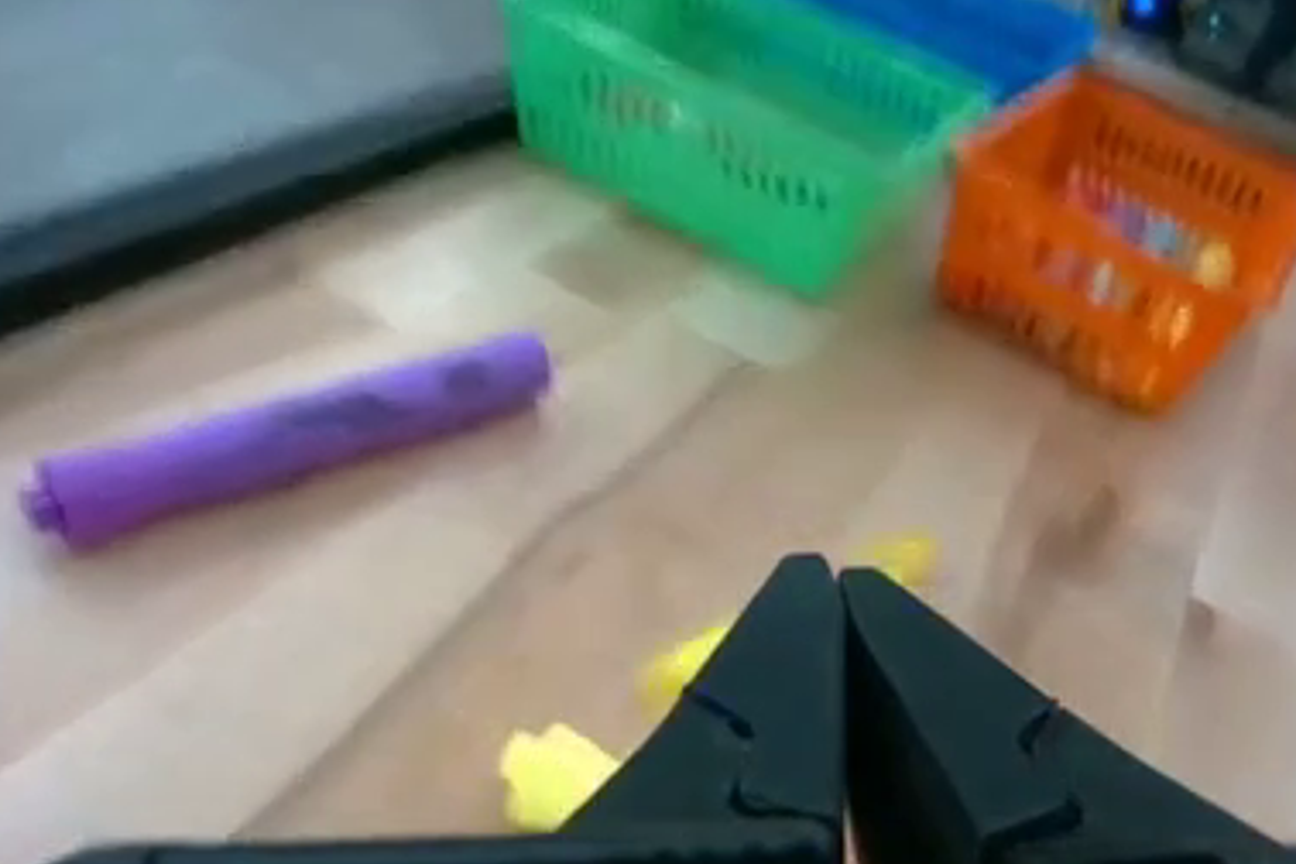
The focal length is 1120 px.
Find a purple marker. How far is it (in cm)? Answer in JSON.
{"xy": [101, 492], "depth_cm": 21.7}
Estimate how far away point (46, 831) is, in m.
0.178
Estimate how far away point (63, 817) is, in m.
0.181
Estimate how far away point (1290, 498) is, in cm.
35.8
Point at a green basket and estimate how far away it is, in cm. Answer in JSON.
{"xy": [732, 111], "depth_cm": 34.2}
